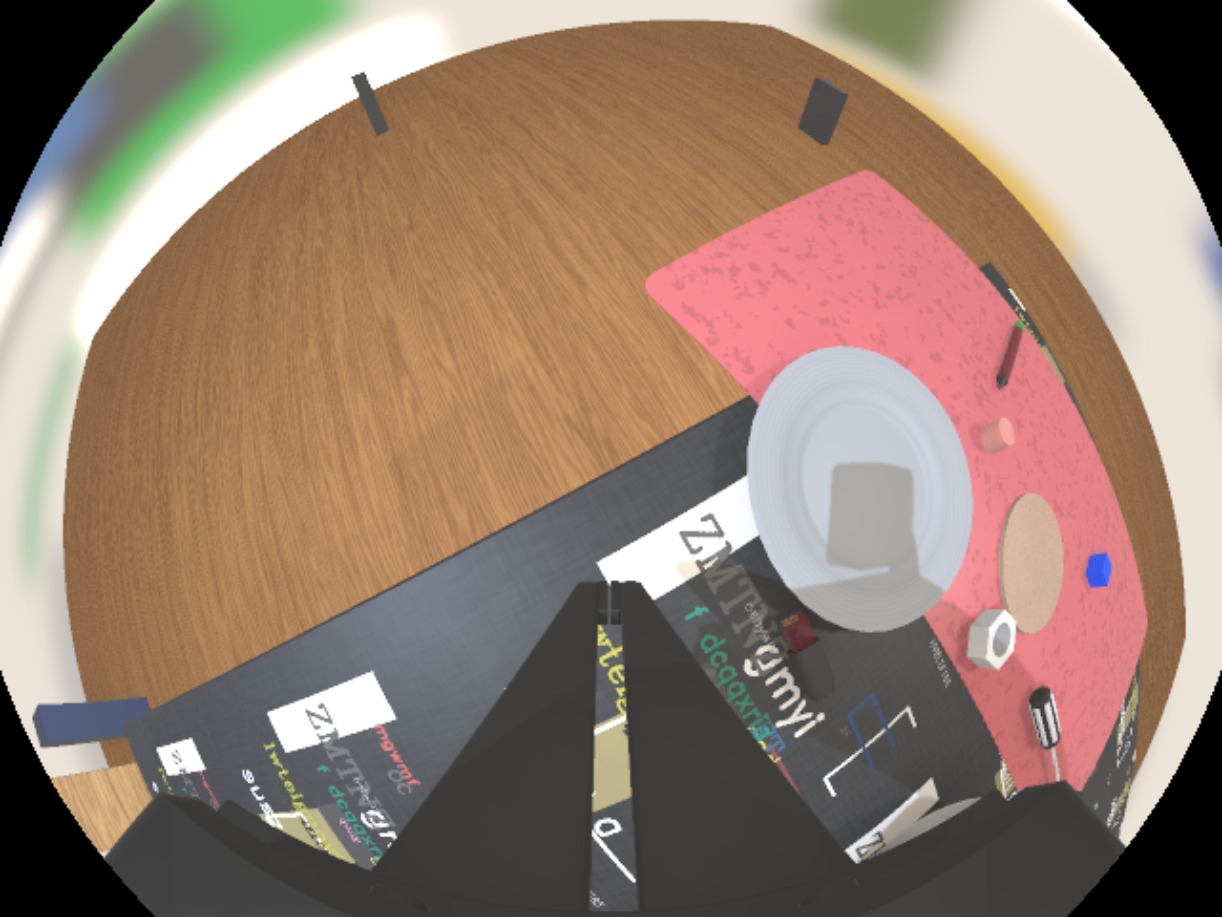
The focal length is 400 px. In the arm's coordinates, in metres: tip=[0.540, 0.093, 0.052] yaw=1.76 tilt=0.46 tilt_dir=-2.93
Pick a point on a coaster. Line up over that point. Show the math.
Coaster: pixel (1030, 562)
Where the gripper would land: (610, 581)
Offset right in the image ≈ 0.287 m
Offset up in the image ≈ -0.022 m (measured parallel to the ground, though from here the point appears above the landing spot)
Image right, in the arm's axes = (cos(yaw), sin(yaw)) = (cos(1.76), sin(1.76)) = (-0.188, 0.982)
Image up, in the arm's axes = (-sin(yaw), cos(yaw)) = (-0.982, -0.188)
Move = offset right · image right + offset up · image up = 0.287 · (-0.188, 0.982) + (-0.022) · (-0.982, -0.188) = (-0.032, 0.286) m
Goal = tip + move = (0.540, 0.093) + (-0.032, 0.286) = (0.508, 0.379) m
Length of the move = √((-0.032)² + 0.286²) = 0.288 m
Lined up before the move (within 0.02 m)? 0.288 ≥ 0.02, so no
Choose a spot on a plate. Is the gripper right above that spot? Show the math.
Plate: pixel (858, 488)
Where the gripper would land: (610, 581)
Offset right in the image ≈ 0.126 m
Offset up in the image ≈ 0.038 m
Image right, in the arm's axes = (cos(yaw), sin(yaw)) = (cos(1.76), sin(1.76)) = (-0.188, 0.982)
Image up, in the arm's axes = (-sin(yaw), cos(yaw)) = (-0.982, -0.188)
Move = offset right · image right + offset up · image up = 0.126 · (-0.188, 0.982) + 0.038 · (-0.982, -0.188) = (-0.061, 0.117) m
Goal = tip + move = (0.540, 0.093) + (-0.061, 0.117) = (0.479, 0.210) m
Length of the move = √((-0.061)² + 0.117²) = 0.132 m
Lined up (within 0.02 m)? 0.132 ≥ 0.02, so no
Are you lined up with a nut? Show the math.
Nut: pixel (984, 639)
Where the gripper would land: (610, 581)
Offset right in the image ≈ 0.213 m
Offset up in the image ≈ -0.057 m
Image right, in the arm's axes = (cos(yaw), sin(yaw)) = (cos(1.76), sin(1.76)) = (-0.188, 0.982)
Image up, in the arm's axes = (-sin(yaw), cos(yaw)) = (-0.982, -0.188)
Move = offset right · image right + offset up · image up = 0.213 · (-0.188, 0.982) + (-0.057) · (-0.982, -0.188) = (0.016, 0.220) m
Goal = tip + move = (0.540, 0.093) + (0.016, 0.220) = (0.556, 0.313) m
Length of the move = √(0.016² + 0.220²) = 0.221 m
Lined up (within 0.02 m)? 0.221 ≥ 0.02, so no
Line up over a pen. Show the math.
Pen: pixel (1011, 354)
Where the gripper would land: (610, 581)
Offset right in the image ≈ 0.319 m
Offset up in the image ≈ 0.135 m
Image right, in the arm's axes = (cos(yaw), sin(yaw)) = (cos(1.76), sin(1.76)) = (-0.188, 0.982)
Image up, in the arm's axes = (-sin(yaw), cos(yaw)) = (-0.982, -0.188)
Move = offset right · image right + offset up · image up = 0.319 · (-0.188, 0.982) + 0.135 · (-0.982, -0.188) = (-0.193, 0.288) m
Goal = tip + move = (0.540, 0.093) + (-0.193, 0.288) = (0.347, 0.381) m
Length of the move = √((-0.193)² + 0.288²) = 0.347 m
Lined up before the move (within 0.02 m)? 0.347 ≥ 0.02, so no
